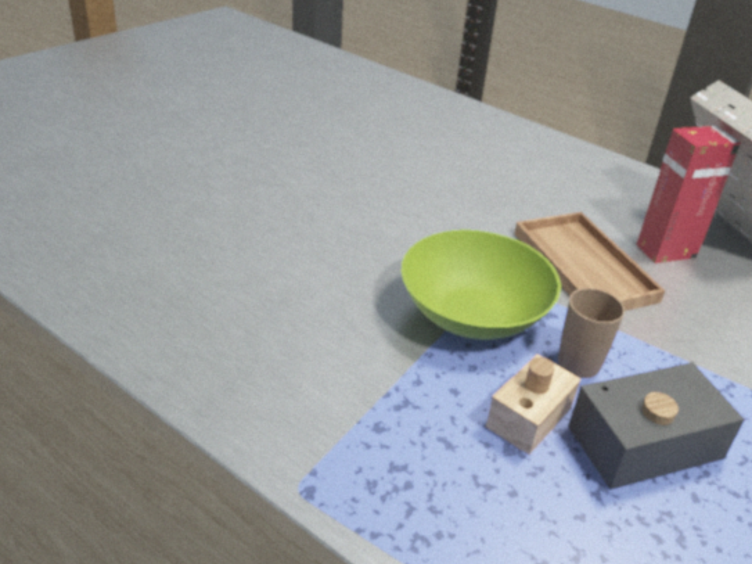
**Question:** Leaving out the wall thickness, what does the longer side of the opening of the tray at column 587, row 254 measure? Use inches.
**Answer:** 6.6 inches

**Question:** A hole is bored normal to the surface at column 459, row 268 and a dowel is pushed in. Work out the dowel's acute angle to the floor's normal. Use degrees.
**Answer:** 44°

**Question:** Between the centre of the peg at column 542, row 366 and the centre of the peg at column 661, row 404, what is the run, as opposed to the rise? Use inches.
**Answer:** 4.2 inches

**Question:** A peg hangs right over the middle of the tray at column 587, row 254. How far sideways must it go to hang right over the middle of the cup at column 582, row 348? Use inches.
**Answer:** 7.1 inches

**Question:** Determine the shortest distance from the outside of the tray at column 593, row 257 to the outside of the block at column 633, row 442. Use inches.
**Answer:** 5.3 inches

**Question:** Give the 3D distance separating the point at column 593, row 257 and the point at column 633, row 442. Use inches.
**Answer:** 13.7 inches

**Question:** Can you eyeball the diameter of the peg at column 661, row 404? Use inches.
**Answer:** 1.1 inches

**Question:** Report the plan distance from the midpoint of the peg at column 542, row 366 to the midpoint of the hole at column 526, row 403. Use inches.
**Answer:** 1.1 inches

